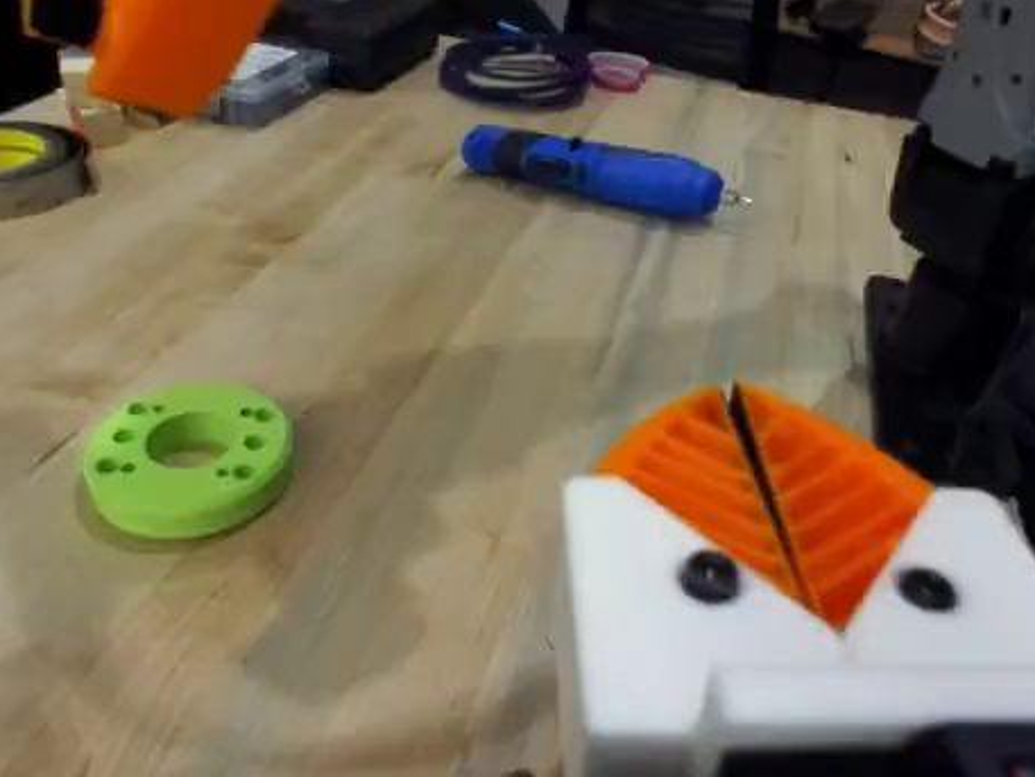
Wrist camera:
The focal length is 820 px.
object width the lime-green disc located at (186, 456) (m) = 0.09
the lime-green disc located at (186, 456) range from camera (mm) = 387
